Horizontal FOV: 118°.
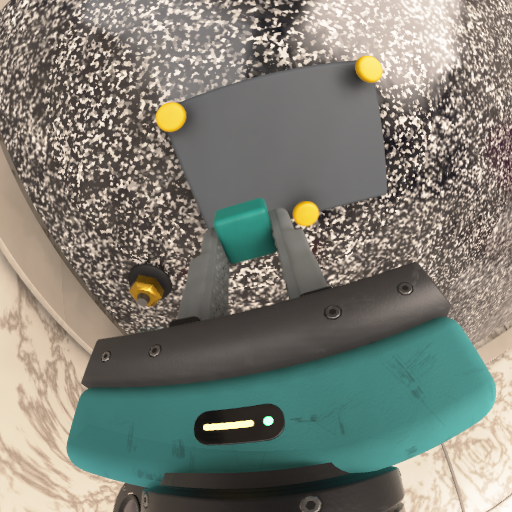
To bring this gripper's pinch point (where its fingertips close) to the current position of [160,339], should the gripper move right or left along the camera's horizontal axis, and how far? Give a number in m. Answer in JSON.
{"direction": "left", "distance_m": 0.024}

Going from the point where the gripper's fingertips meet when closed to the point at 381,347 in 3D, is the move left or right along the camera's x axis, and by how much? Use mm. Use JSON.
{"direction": "right", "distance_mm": 32}

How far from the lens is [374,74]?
0.551 ft

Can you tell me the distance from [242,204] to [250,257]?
0.030m

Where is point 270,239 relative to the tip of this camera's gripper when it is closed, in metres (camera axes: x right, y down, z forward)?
(0.013, 0.006, -0.017)

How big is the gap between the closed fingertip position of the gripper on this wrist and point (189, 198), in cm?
16.4

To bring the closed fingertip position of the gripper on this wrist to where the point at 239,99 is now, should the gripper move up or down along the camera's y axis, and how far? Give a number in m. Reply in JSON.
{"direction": "up", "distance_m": 0.131}

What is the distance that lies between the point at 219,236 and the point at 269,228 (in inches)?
1.07

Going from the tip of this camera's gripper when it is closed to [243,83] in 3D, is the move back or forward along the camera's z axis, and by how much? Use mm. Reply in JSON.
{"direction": "forward", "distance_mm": 39}

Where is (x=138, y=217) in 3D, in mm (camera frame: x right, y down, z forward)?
(-153, -50, 295)

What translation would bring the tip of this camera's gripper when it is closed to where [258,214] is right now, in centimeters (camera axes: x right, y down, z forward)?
(0.6, -0.6, -2.6)

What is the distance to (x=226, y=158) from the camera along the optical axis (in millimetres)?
233

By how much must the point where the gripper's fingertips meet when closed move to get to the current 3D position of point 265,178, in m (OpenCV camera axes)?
(0.015, -0.065, 0.096)

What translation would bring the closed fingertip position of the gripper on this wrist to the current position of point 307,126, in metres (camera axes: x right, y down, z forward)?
(0.055, -0.113, 0.066)

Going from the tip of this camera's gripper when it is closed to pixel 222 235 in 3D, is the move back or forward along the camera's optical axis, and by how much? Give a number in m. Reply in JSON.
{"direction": "back", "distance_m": 0.020}

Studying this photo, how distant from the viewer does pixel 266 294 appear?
0.384m

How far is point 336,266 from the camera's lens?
1.186 ft

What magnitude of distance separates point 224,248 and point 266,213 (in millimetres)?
31

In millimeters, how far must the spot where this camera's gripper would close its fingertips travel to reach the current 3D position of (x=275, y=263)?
203

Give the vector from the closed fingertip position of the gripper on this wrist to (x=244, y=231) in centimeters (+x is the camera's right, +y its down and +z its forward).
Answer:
(-0.1, 0.2, -2.1)
